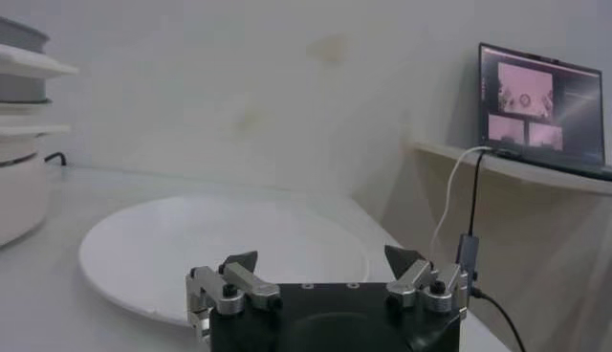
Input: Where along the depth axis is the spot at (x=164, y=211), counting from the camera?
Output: The spot at (x=164, y=211) has a depth from the camera of 43.7 cm.
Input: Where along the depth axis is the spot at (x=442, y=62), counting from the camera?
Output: The spot at (x=442, y=62) has a depth from the camera of 74.1 cm.
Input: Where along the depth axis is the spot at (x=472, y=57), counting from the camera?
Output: The spot at (x=472, y=57) has a depth from the camera of 75.5 cm.
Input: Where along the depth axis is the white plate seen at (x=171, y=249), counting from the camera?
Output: The white plate seen at (x=171, y=249) has a depth from the camera of 37.1 cm.
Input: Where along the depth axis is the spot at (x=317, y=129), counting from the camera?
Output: The spot at (x=317, y=129) has a depth from the camera of 71.7 cm.
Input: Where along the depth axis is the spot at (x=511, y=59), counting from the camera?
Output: The spot at (x=511, y=59) has a depth from the camera of 74.5 cm.
